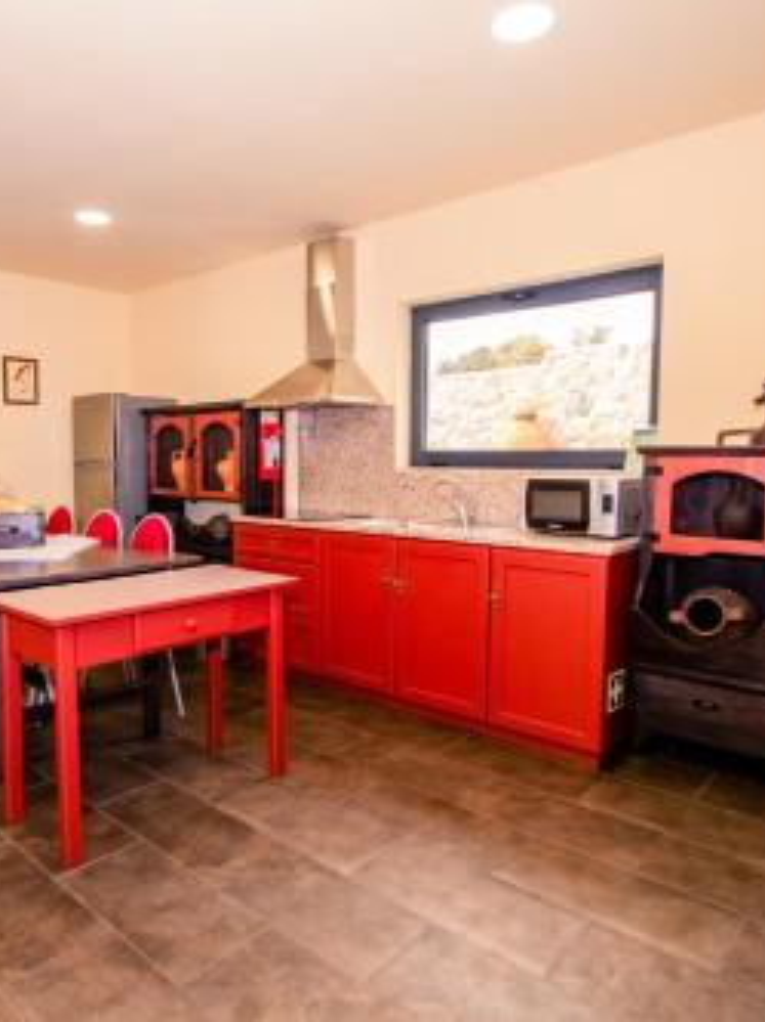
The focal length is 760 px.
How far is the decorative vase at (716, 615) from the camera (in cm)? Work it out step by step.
Endpoints: (670, 623), (746, 599)
Actual size ≈ 30.1 cm
Apparent size = √((746 - 670)² + (623 - 599)²) = 80 px
Distance from the camera = focal length · actual size / apparent size = 760 · 30.1 / 80 = 285.9 cm
